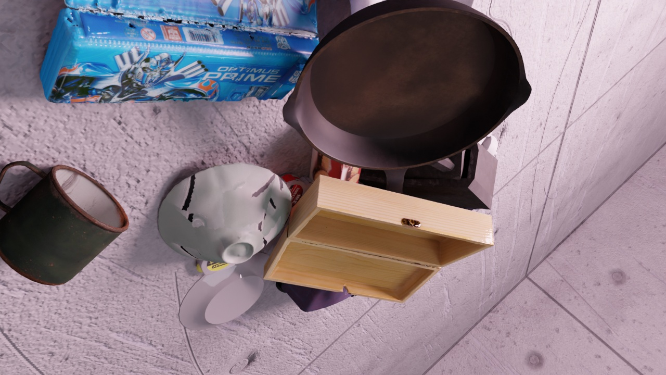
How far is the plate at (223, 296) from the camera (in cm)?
77.5
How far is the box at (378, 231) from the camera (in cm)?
68.9
